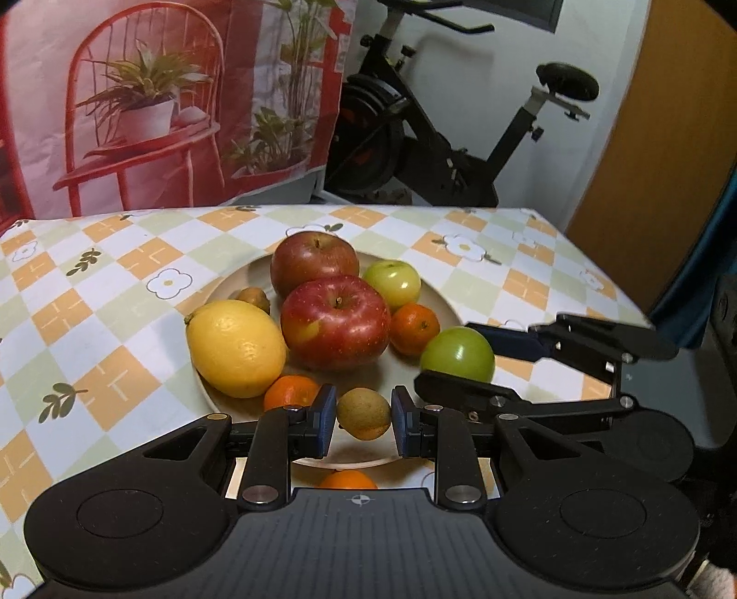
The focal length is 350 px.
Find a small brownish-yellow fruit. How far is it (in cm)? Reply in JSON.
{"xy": [362, 413], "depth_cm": 14.2}
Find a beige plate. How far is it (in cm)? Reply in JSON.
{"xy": [390, 371], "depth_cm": 24.4}
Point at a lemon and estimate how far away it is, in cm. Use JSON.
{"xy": [236, 346], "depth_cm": 17.7}
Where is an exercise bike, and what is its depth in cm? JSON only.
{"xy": [372, 150], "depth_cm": 120.9}
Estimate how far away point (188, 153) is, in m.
0.72
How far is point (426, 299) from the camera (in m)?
0.28
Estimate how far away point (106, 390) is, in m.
0.19
